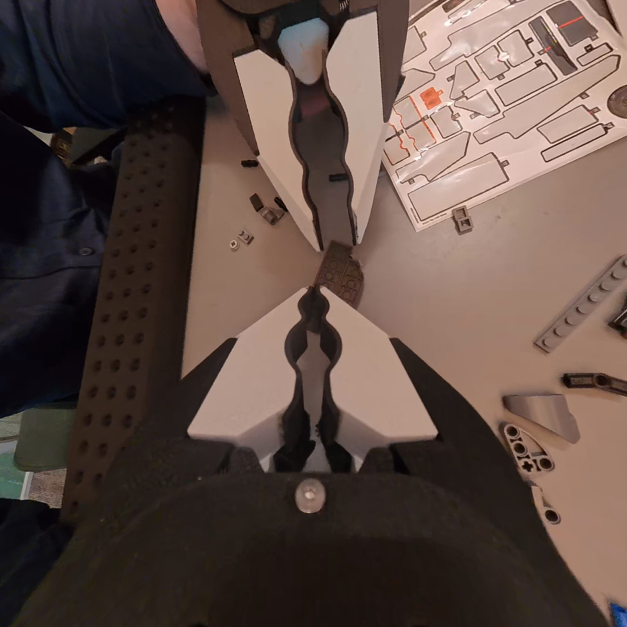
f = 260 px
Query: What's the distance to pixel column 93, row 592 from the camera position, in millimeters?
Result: 39 millimeters
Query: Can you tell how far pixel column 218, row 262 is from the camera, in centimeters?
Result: 23.6 centimeters
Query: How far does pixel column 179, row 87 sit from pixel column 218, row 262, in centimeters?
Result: 17.5 centimeters
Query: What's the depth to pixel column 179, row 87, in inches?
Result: 9.8 inches
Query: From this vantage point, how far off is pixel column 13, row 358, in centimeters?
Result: 23.8 centimeters
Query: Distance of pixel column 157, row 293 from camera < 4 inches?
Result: no
